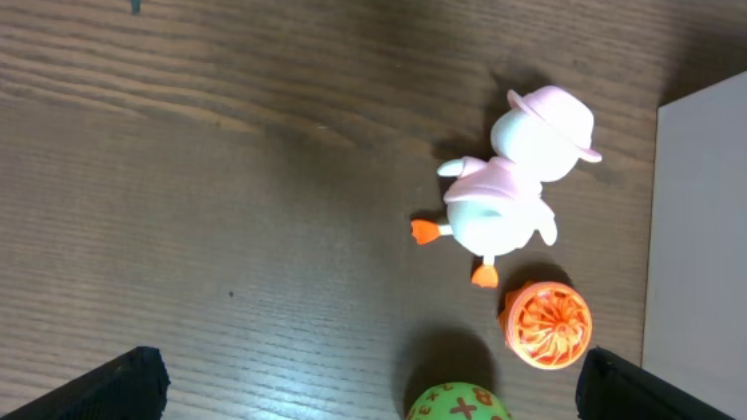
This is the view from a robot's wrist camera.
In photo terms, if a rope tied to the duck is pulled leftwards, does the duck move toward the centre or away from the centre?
toward the centre
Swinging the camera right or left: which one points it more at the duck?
right
